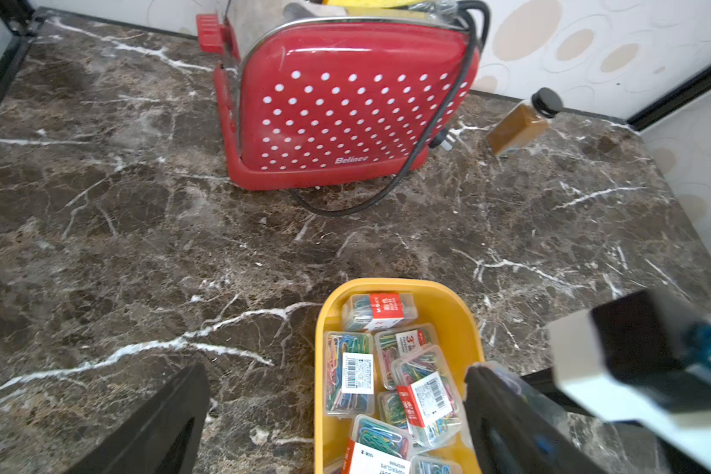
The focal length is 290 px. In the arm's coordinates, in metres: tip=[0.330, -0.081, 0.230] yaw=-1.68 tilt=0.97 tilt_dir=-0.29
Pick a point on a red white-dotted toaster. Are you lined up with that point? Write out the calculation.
Red white-dotted toaster: pixel (334, 82)
Spot straight below the gripper: (279, 377)
Gap right in the picture ≈ 0.013 m
Gap up in the picture ≈ 0.201 m
Picture right, in the arm's axes = (cos(yaw), sin(yaw)) = (cos(-1.68), sin(-1.68)) = (-0.109, -0.994)
Picture up, in the arm's axes = (-sin(yaw), cos(yaw)) = (0.994, -0.109)
Move = gap right * picture right + gap up * picture up = 0.013 * (-0.109, -0.994) + 0.201 * (0.994, -0.109) = (0.198, -0.035) m
Goal = tip + move = (0.330, -0.081) + (0.198, -0.035) = (0.528, -0.116) m
Distance to move = sqrt(0.198^2 + (-0.035)^2) = 0.201 m
Lined up (within 0.02 m)? 0.201 >= 0.02, so no
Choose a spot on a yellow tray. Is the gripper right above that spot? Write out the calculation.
Yellow tray: pixel (442, 309)
Spot straight below the gripper: (279, 377)
Gap right in the picture ≈ 0.164 m
Gap up in the picture ≈ 0.059 m
Picture right, in the arm's axes = (cos(yaw), sin(yaw)) = (cos(-1.68), sin(-1.68)) = (-0.109, -0.994)
Picture up, in the arm's axes = (-sin(yaw), cos(yaw)) = (0.994, -0.109)
Move = gap right * picture right + gap up * picture up = 0.164 * (-0.109, -0.994) + 0.059 * (0.994, -0.109) = (0.041, -0.169) m
Goal = tip + move = (0.330, -0.081) + (0.041, -0.169) = (0.371, -0.250) m
Distance to move = sqrt(0.041^2 + (-0.169)^2) = 0.174 m
Lined up (within 0.02 m)? 0.174 >= 0.02, so no
